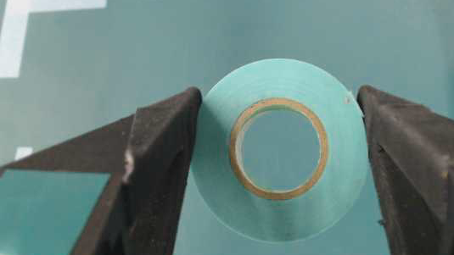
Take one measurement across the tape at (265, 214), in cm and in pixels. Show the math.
Real span ≈ 5.2 cm
Edge pixels: (280, 59), (280, 241)
Span in the image = 241 − 59 = 182 px
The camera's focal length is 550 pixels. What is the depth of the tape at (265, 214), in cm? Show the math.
Distance from the camera = focal length × real span ÷ span in the image = 550 × 5.2 ÷ 182 = 15.7 cm
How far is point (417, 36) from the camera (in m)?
0.379
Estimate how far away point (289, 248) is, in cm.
33.1
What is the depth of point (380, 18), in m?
0.386
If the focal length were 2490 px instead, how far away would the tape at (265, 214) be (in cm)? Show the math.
Distance from the camera = focal length × real span ÷ span in the image = 2490 × 5.2 ÷ 182 = 71.1 cm
